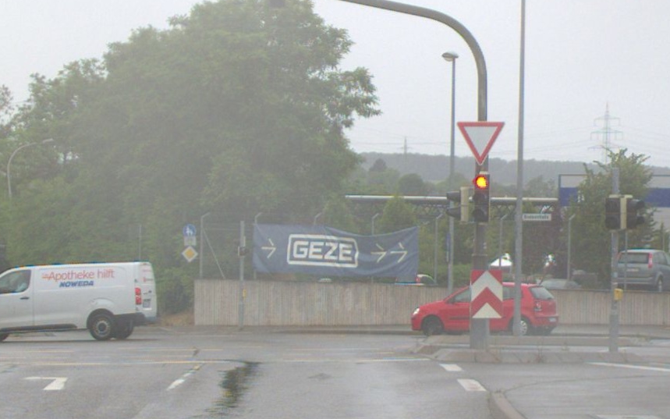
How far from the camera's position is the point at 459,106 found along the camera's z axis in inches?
1647

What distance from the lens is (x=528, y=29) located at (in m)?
41.7

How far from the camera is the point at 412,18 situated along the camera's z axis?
41.9 m

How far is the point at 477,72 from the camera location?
41714 millimetres

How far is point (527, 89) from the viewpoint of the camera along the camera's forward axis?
41804 millimetres

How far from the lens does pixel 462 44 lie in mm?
41762
